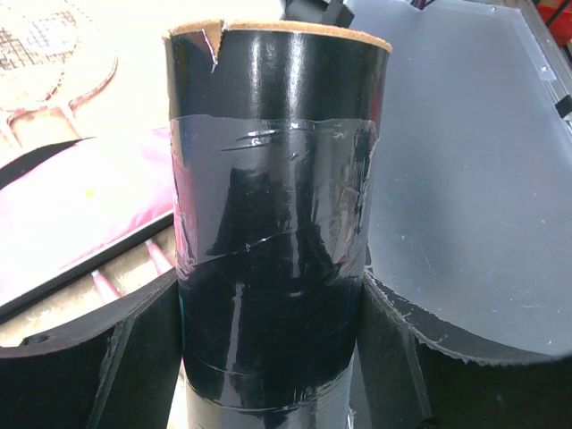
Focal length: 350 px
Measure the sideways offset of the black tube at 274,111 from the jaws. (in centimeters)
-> Right 0.4 cm.
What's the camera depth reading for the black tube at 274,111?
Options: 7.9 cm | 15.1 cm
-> 7.9 cm
